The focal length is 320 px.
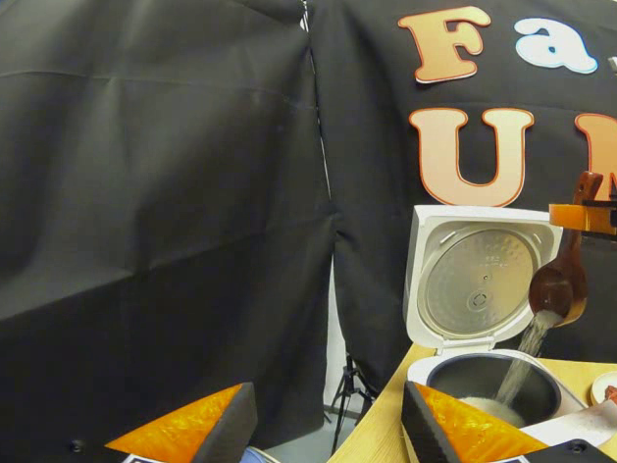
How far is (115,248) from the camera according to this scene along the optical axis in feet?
1.504

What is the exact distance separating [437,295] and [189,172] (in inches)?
19.89

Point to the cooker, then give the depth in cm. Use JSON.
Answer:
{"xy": [485, 327], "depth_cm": 43.2}

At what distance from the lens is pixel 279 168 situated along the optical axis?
799 millimetres

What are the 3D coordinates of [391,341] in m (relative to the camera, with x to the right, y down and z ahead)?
(0.286, 0.429, 0.989)

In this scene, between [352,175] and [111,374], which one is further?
[352,175]

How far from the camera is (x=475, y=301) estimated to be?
1.363 feet

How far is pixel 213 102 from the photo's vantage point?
60.7 centimetres

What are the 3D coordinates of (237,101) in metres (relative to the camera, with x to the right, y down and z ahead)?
(-0.165, -0.344, 0.658)

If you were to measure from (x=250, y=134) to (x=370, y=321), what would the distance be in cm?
76.0

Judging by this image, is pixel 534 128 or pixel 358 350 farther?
pixel 358 350

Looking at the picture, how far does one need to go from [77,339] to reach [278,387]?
65.8 centimetres

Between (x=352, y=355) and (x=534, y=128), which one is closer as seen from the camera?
(x=534, y=128)

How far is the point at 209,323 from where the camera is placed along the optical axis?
2.041 ft

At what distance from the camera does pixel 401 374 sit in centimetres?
61.9

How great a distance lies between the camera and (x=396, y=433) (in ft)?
1.379

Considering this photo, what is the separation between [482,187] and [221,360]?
2.620 feet

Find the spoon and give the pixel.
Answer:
(559, 283)

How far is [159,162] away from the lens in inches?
20.47
